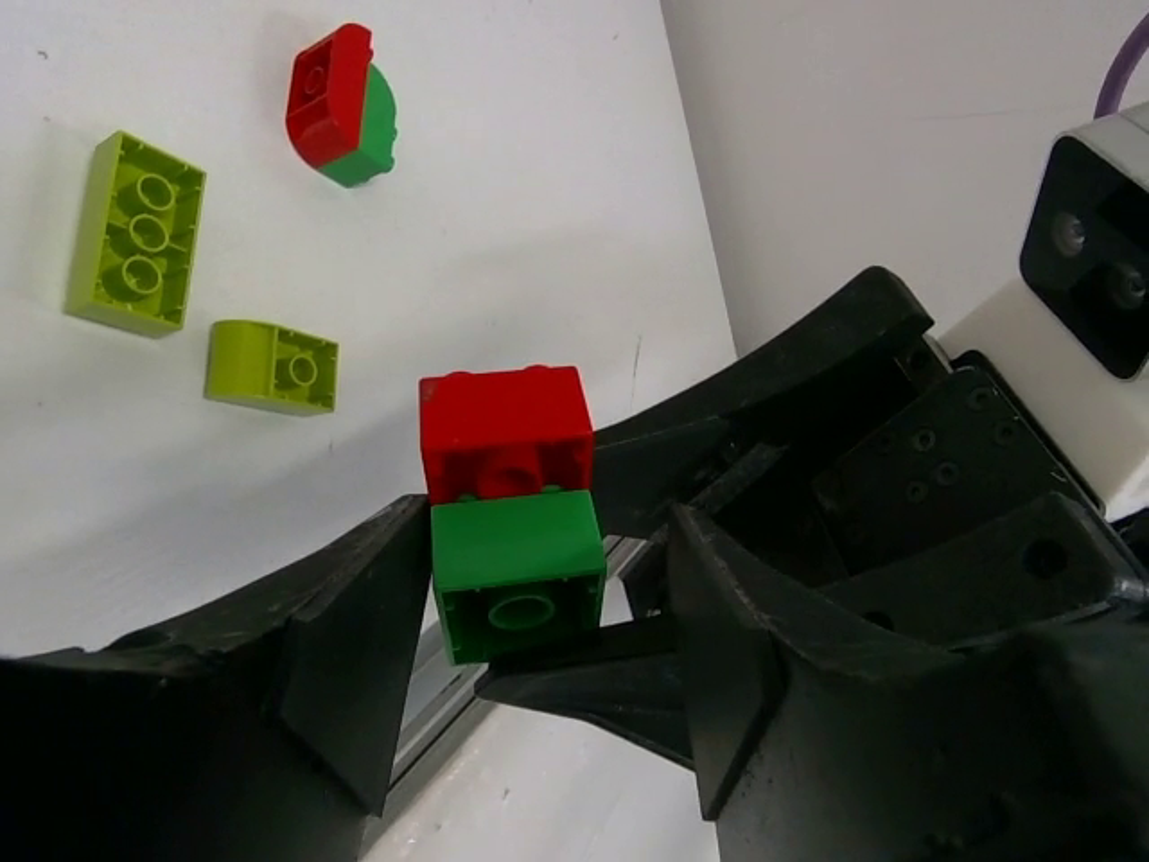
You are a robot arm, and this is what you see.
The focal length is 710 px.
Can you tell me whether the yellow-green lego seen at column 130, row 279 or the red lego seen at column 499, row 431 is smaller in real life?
The red lego
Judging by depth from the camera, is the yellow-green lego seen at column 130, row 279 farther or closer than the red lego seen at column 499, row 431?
Farther
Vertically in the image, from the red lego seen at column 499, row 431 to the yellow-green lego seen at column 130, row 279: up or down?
Up
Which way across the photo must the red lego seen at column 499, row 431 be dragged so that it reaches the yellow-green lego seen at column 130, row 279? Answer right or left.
Left
